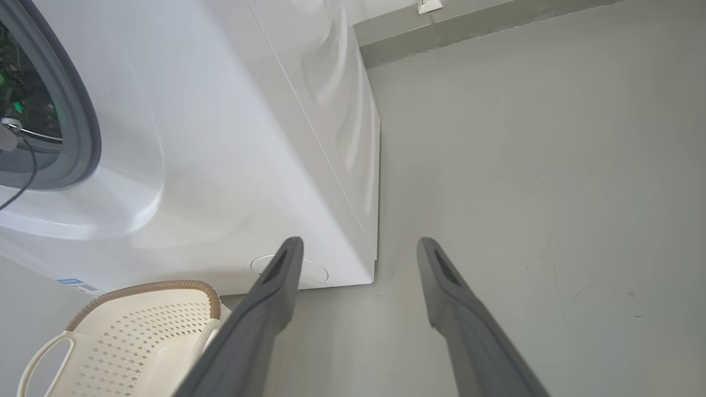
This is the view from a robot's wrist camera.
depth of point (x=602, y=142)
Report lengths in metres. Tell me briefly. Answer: Point (x=602, y=142) sits about 0.433 m away.
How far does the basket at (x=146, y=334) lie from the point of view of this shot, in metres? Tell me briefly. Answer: 0.452 m.
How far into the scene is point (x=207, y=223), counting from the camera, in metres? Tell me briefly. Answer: Roughly 0.297 m.
